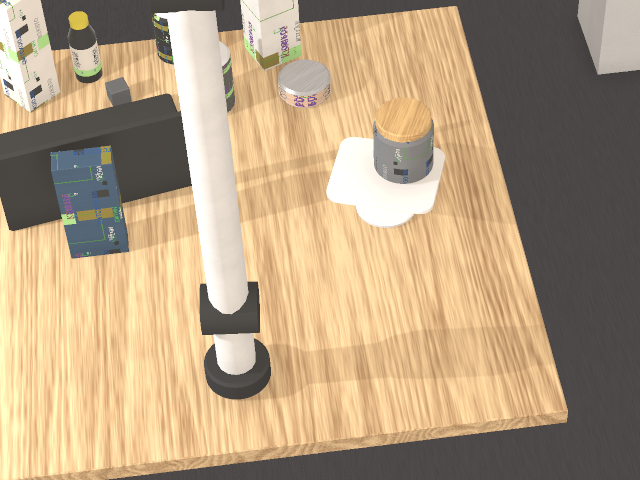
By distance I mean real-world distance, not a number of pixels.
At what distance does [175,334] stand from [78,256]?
213mm

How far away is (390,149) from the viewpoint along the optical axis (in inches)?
92.66

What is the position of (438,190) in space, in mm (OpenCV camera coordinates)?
(181, -75, 2496)

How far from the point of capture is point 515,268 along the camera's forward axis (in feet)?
7.83

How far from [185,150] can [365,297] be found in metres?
0.35

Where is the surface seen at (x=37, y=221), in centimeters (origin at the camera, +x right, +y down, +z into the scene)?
(-42.6, -2.8, 247.0)

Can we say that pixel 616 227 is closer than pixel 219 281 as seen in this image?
No

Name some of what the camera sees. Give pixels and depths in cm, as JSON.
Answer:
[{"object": "can", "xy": [304, 83], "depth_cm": 261.5}, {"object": "bottle", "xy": [84, 48], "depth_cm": 263.1}]

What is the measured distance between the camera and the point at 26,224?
2468mm

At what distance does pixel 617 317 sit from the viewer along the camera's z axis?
3.27 metres

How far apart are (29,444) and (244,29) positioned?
831 millimetres

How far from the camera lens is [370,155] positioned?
2450 millimetres

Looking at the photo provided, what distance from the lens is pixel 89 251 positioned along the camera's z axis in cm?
242.5

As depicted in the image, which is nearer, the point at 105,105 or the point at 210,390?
the point at 210,390

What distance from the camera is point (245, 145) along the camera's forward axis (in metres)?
2.58

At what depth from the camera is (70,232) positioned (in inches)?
94.07

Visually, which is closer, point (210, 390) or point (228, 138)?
point (228, 138)

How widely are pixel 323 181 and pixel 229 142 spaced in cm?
61.2
